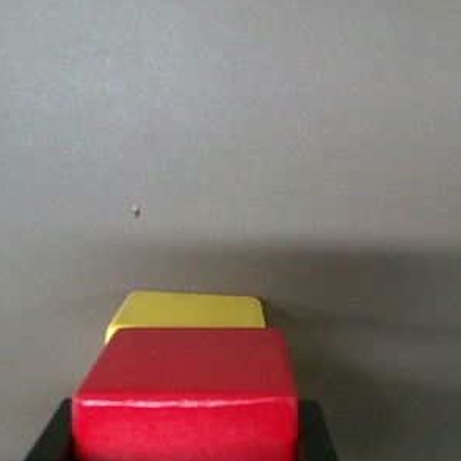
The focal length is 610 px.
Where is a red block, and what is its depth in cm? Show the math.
Position in the image: (185, 424)
Edges: (76, 450), (295, 450)
Apparent span = 295 - 76 = 219 px
Physical span ~ 5.0 cm
Distance = focal length * physical span / apparent span = 610 * 5.0 / 219 = 13.9 cm
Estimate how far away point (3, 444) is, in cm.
23.4
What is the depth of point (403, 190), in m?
0.228
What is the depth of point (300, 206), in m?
0.228
